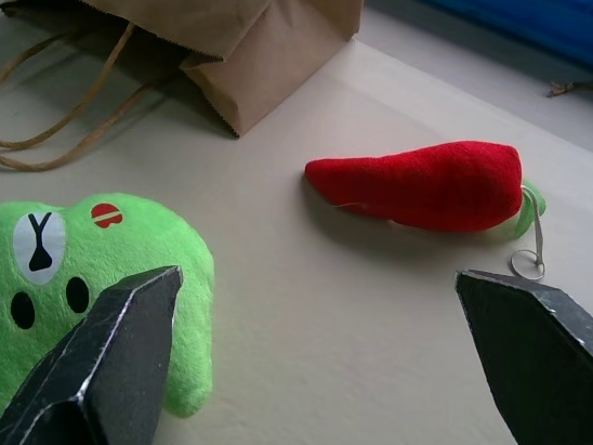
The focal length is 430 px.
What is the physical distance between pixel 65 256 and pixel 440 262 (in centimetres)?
16.7

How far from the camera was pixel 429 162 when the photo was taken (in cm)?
21.0

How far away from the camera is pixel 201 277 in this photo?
166 mm

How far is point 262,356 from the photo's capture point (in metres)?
0.172

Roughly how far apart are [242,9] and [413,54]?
16.6 centimetres

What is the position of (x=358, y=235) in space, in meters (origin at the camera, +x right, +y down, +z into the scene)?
(0.031, 0.007, 0.218)

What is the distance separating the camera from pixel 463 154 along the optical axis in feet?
0.683

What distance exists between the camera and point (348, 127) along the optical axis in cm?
27.2

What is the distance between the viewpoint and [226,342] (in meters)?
0.173

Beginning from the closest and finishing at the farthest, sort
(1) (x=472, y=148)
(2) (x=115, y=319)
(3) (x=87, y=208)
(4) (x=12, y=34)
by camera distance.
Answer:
(2) (x=115, y=319) → (3) (x=87, y=208) → (1) (x=472, y=148) → (4) (x=12, y=34)

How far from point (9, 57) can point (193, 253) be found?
21.4 centimetres

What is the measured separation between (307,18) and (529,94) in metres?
0.180

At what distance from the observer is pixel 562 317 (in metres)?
0.071

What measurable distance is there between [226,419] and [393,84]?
24.9 centimetres

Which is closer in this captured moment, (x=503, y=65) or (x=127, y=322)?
(x=127, y=322)

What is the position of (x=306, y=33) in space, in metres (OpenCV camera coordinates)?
(0.007, -0.128, 0.291)

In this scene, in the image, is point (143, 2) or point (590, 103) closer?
point (143, 2)

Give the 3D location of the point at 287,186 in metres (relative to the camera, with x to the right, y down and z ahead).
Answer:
(-0.005, -0.019, 0.232)

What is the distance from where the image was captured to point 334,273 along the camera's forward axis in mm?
202

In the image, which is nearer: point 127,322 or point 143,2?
point 127,322

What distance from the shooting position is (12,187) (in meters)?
0.206

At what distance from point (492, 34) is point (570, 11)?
5.8 cm

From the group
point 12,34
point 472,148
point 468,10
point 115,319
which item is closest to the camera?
point 115,319
